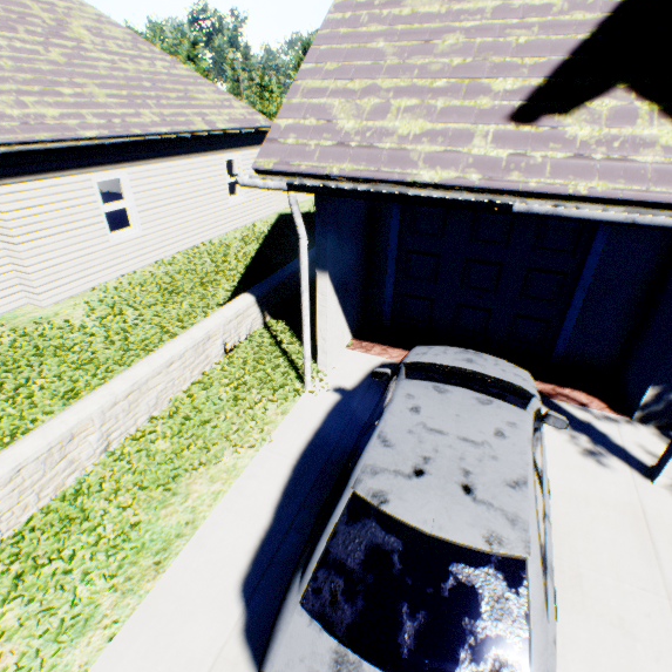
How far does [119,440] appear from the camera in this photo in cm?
530

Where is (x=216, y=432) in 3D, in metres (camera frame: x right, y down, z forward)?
(-1.75, 1.41, 5.55)

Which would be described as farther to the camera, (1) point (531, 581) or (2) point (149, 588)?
(2) point (149, 588)

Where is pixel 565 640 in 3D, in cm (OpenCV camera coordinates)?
(207, 274, 343)

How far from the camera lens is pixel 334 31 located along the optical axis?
525 centimetres

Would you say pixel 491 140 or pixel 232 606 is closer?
pixel 232 606

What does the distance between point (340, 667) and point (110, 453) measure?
164 inches

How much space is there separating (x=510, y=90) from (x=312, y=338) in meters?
5.18

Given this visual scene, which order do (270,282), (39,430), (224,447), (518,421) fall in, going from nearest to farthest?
(518,421) → (39,430) → (224,447) → (270,282)

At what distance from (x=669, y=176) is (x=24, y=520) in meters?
7.46

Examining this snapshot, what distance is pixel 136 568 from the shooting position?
395 centimetres

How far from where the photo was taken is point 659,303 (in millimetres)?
5673

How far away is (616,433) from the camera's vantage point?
557 cm

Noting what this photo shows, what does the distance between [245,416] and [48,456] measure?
2.40m

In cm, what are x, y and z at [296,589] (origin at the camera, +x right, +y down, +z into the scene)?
(-28, 181, 273)

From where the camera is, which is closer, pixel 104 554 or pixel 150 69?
pixel 104 554

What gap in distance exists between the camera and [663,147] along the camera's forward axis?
11.2 feet

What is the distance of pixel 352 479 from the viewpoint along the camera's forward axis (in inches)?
121

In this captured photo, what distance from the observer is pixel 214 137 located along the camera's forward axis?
1188cm

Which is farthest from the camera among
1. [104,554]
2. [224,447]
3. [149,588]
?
[224,447]

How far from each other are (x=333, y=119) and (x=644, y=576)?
20.1ft

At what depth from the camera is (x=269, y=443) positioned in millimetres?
5347

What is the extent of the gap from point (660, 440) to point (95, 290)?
39.3 ft
